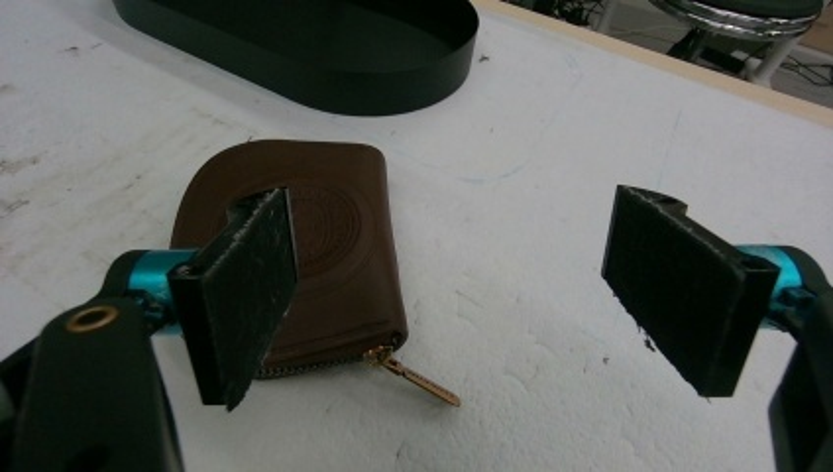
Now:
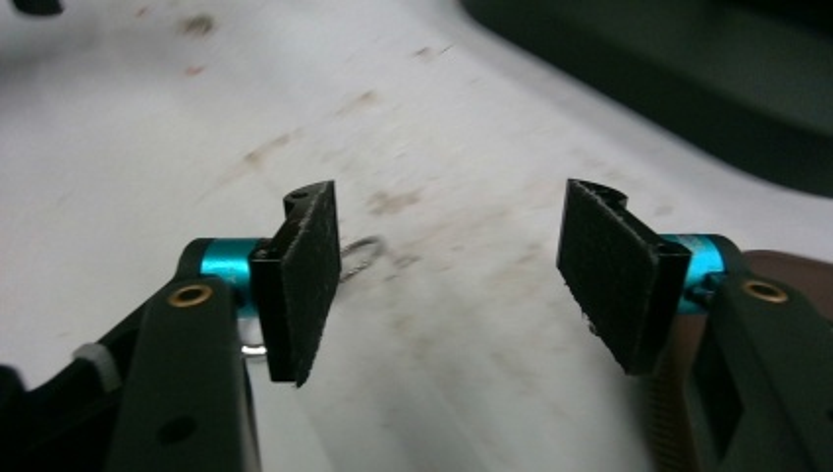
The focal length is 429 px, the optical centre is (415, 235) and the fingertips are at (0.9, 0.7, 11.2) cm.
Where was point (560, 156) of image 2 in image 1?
[179, 114]
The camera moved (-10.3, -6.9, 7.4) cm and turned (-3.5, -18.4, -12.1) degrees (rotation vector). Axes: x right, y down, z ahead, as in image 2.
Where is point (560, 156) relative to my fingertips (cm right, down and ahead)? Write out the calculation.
Match in image 1: (179, 114)
Lens distortion: small
With the camera's turn undone = (179, 114) rotated by (3.5, 18.4, 12.1) degrees = (362, 70)
Shift in x = 362 − 560 = -198 px
Pixels from centre = 362 − 415 = -53 px
Depth = (focal length × move right − pixels from centre × move ahead) ÷ shift = (429 × (-10.3) − (-53) × 7.4) ÷ (-198) = (-4418.7 − (-392.2)) ÷ (-198) = -4026.5 ÷ (-198) = 20.3 cm
Right of the camera = (x − centre x) × depth ÷ focal length = (560 − 415) × 20.3 ÷ 429 = 6.9 cm
Down from the camera = (y − centre y) × depth ÷ focal length = (156 − 235) × 20.3 ÷ 429 = -3.7 cm
From the fingertips = (right, down, depth) − fingertips = (6.9, -3.7, 20.3) − (0.9, 0.7, 11.2) = (6.0, -4.4, 9.1) cm
Would the fingertips close on that exact spot? no
